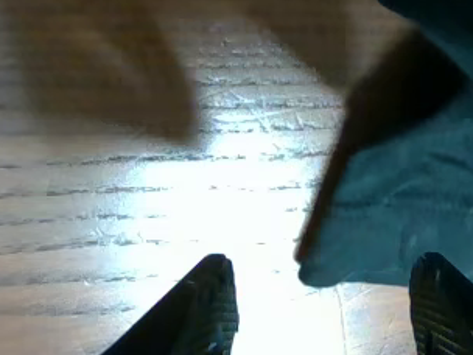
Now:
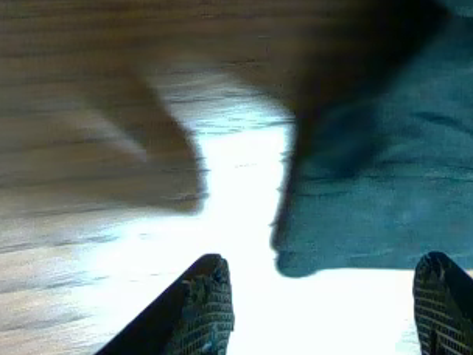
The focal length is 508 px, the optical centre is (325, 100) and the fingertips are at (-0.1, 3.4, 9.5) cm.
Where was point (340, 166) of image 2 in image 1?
[365, 194]
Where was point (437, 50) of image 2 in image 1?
[457, 107]
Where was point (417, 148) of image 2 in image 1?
[430, 184]
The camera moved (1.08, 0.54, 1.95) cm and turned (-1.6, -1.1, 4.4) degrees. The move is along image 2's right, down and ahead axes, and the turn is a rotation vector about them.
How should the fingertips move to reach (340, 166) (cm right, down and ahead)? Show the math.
In image 1: (365, 194)
Lens distortion: small
Without the rotation = (365, 194) rotated by (1.6, 1.1, -4.4) degrees = (381, 176)
Shift in x = 381 - 340 = 41 px
Pixels from centre = 381 - 325 = 56 px
Depth = (focal length · move right - pixels from centre · move ahead) / shift = (508 · 1.08 - 56 · 1.95) / 41 = (548.64 - 109.2) / 41 = 439.44 / 41 = 10.7 cm
Right of the camera = (x - centre x) · depth / focal length = (340 - 325) · 10.7 / 508 = 0.3 cm
Down from the camera = (y - centre y) · depth / focal length = (166 - 100) · 10.7 / 508 = 1.4 cm
Offset = (right, down, depth) - fingertips = (0.3, 1.4, 10.7) - (-0.1, 3.4, 9.5) = (0.4, -2.0, 1.2) cm
Is that point where the fingertips would close? no
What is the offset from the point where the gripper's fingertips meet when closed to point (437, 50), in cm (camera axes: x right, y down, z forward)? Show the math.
In image 1: (457, 107)
Lens distortion: small
Without the rotation = (457, 107) rotated by (1.6, 1.1, -4.4) degrees = (467, 82)
Shift in y = 82 - 50 = 32 px
Pixels from centre = 82 - 100 = -18 px
Depth = (focal length · move down - pixels from centre · move ahead) / shift = (508 · 0.54 - (-18) · 1.95) / 32 = (274.32 - (-35.1)) / 32 = 309.42 / 32 = 9.7 cm
Right of the camera = (x - centre x) · depth / focal length = (437 - 325) · 9.7 / 508 = 2.1 cm
Down from the camera = (y - centre y) · depth / focal length = (50 - 100) · 9.7 / 508 = -1.0 cm
Offset = (right, down, depth) - fingertips = (2.1, -1.0, 9.7) - (-0.1, 3.4, 9.5) = (2.2, -4.4, 0.2) cm
Is that point where the fingertips would close? no
